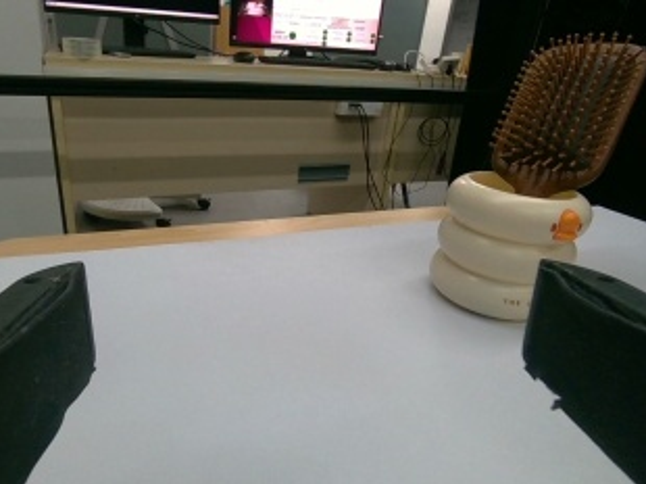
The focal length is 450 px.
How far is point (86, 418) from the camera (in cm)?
23.9
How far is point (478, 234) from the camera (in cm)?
34.3
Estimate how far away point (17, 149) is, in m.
1.25
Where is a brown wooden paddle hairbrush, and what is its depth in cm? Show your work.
Position in the image: (582, 78)
Edges: (514, 90), (617, 135)
Apparent size = √((617 - 514)² + (135 - 90)²) = 112 px
Physical size ≈ 8.2 cm
Distance = focal length × physical size / apparent size = 450 × 8.2 / 112 = 32.9 cm
